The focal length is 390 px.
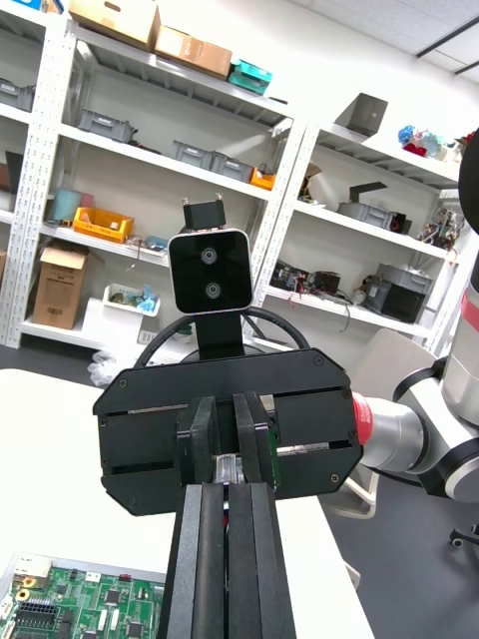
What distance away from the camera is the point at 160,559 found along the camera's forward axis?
0.543 meters

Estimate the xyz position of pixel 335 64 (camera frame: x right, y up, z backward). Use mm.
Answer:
(611, 1559, -2379)

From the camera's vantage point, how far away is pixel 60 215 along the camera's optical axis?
2280 millimetres

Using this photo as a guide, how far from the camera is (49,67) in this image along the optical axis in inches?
75.42

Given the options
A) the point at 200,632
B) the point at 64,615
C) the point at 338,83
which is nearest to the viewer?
the point at 200,632

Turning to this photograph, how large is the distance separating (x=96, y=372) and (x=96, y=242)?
2.446 ft

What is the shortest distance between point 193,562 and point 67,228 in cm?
246.4

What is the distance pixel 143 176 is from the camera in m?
2.383

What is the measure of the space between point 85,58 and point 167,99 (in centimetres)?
46.4

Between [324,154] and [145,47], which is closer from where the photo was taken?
[145,47]

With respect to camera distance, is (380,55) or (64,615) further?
(380,55)

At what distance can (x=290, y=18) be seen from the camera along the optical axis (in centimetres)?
227.6

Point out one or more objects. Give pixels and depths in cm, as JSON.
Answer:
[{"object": "board", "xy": [80, 604], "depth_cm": 31.4}]

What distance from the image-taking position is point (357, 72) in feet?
7.928

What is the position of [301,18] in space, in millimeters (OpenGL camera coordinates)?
(388, 1774, -2288)

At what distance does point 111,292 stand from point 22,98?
111.1 centimetres

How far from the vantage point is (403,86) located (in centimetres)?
249.1

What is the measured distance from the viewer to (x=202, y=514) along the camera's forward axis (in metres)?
0.091
